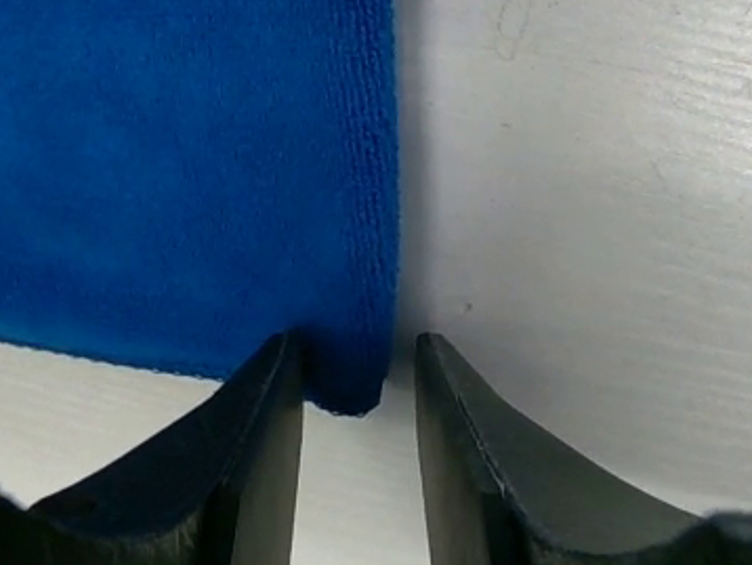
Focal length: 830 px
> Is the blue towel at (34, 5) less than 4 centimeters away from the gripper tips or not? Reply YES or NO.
NO.
